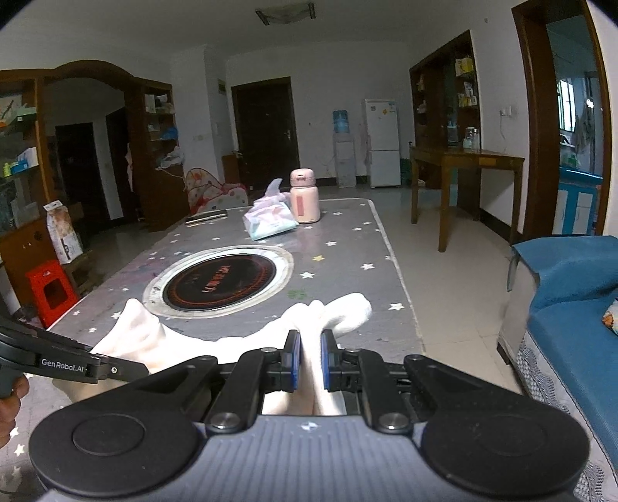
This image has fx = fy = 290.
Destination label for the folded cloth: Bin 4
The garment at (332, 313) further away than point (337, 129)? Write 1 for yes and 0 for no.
0
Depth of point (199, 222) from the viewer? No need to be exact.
It's roughly 1.0 metres from the lens.
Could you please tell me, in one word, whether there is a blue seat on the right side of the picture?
Yes
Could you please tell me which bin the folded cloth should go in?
The folded cloth should go in Bin 4.
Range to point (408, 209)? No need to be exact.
3.2 metres, roughly.
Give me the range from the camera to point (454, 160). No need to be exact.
Estimated at 1.8 metres.
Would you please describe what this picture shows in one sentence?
A black gripper reaches over a grey table with a star pattern, where a white cloth, a pink bottle and a pack of tissues rest, in a home with wooden shelves, a fridge and a blue sofa.
